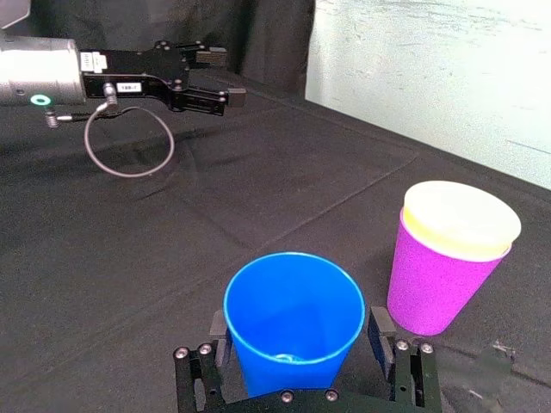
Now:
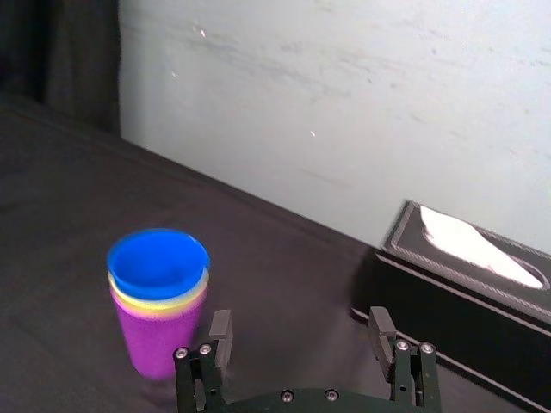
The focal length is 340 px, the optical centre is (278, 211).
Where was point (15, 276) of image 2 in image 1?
[262, 217]
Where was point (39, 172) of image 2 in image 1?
[256, 131]
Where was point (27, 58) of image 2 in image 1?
[233, 36]
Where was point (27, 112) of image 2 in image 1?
[234, 83]
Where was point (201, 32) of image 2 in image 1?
out of view
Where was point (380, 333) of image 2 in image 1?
on the gripper
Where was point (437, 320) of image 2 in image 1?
out of view
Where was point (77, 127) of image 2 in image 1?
[276, 95]
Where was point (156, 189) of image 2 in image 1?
[364, 150]
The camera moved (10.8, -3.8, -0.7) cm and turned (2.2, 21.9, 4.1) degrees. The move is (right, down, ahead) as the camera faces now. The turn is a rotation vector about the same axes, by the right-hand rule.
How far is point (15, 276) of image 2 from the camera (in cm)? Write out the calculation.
Same point in image 1: (262, 217)
Lens distortion: small
Corrected for the turn = (262, 217) rotated by (-2.2, -21.9, -4.1) degrees = (123, 238)
Parallax in x = 123 - 15 = 108 px
Pixels from centre = 123 - 278 = -155 px
Depth = (focal length × move right - pixels from centre × move ahead) / parallax = (340 × 10.8 - (-155) × (-0.7)) / 108 = (3672 - 108.5) / 108 = 3563.5 / 108 = 33.0 cm
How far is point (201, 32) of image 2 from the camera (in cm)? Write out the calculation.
Same point in image 1: out of view, so can't triangulate
Depth by eye ≈ 76.4 cm
